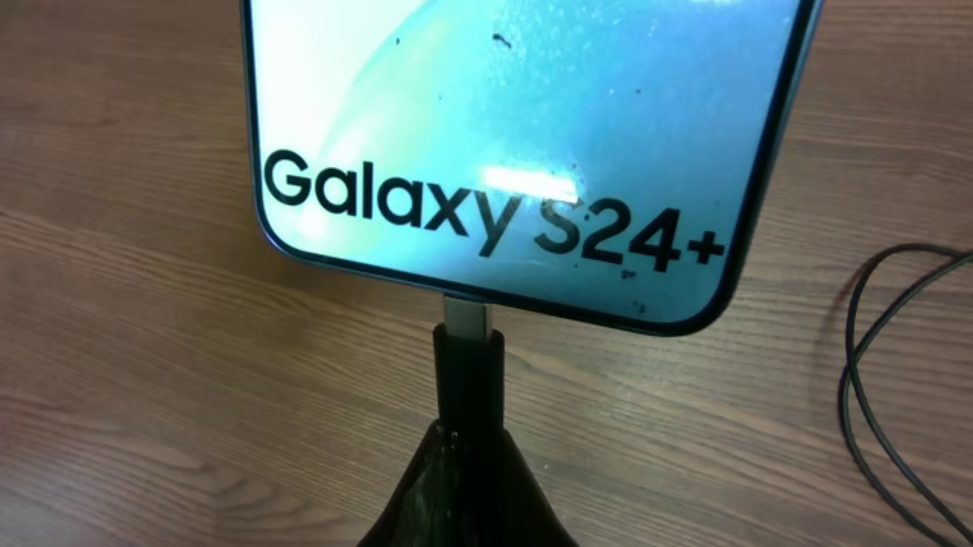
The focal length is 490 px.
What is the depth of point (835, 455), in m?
0.34
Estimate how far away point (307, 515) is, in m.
0.39
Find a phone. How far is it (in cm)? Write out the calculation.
Location: (514, 146)
Endpoints: (253, 167), (770, 167)
Apparent span = 770 − 253 = 517 px
True span ≈ 7.1 cm
Depth = focal length × true span ÷ apparent span = 490 × 7.1 ÷ 517 = 6.7 cm
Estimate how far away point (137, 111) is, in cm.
51.9
